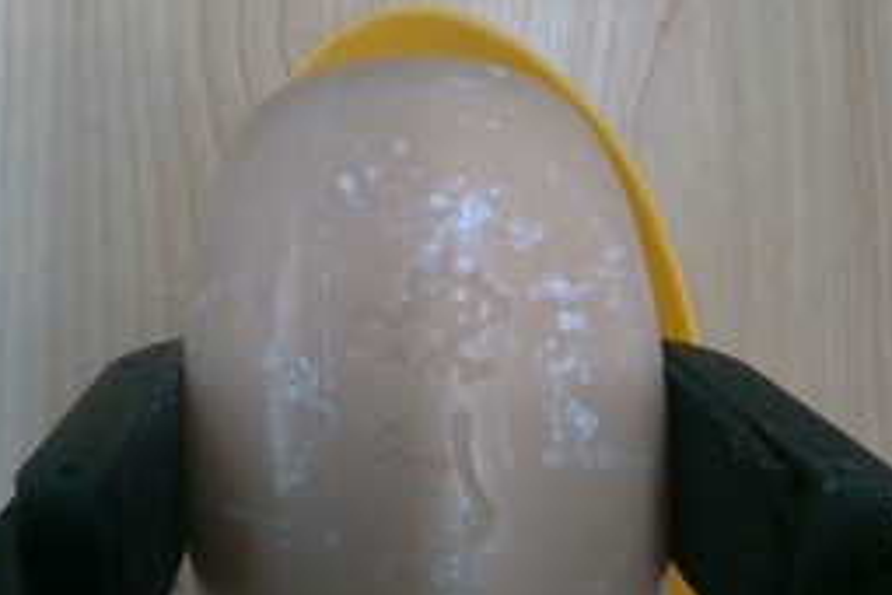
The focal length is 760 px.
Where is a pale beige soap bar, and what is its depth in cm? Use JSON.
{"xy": [425, 376], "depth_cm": 7.6}
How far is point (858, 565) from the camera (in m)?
0.068
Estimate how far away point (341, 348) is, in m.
0.077
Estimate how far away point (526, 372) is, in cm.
7.7
